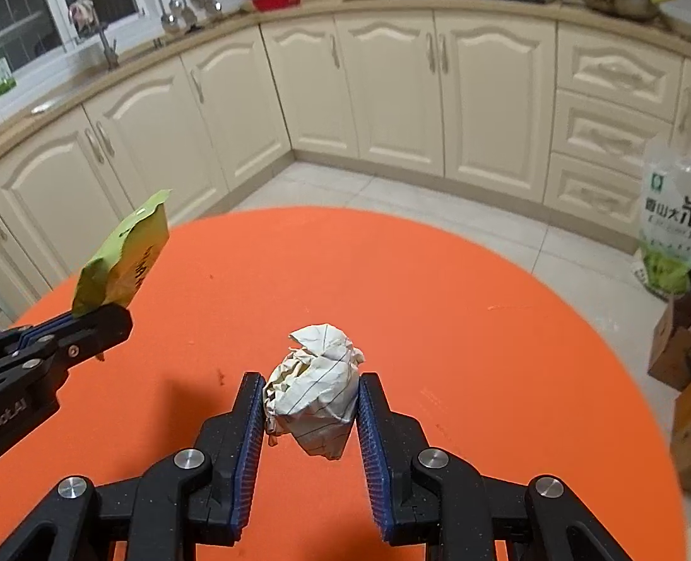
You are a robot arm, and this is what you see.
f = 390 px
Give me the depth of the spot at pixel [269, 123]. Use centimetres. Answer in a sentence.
The spot at pixel [269, 123] sits 162.5 cm from the camera.

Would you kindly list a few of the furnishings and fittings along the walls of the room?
Cabinets, drawers, countertop, faucet

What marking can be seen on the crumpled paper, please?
Thin dark lines

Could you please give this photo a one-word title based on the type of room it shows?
Kitchen

